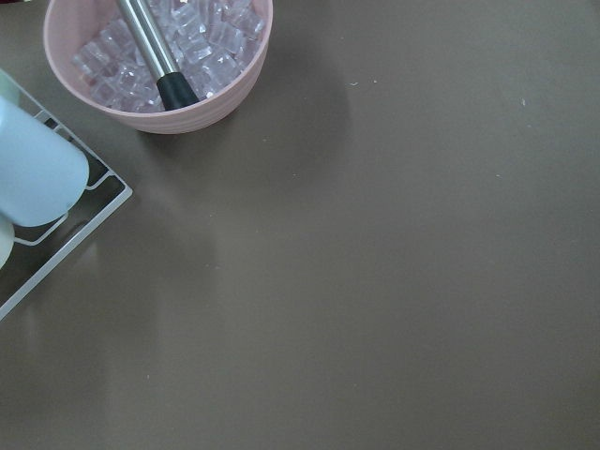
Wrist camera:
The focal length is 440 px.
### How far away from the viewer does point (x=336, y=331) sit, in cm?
39.1 cm

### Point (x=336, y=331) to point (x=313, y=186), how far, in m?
0.141 m

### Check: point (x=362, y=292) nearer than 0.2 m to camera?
no

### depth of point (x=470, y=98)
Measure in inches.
18.0 in

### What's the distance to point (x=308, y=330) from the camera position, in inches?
15.4 in

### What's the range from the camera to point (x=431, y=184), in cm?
43.0 cm

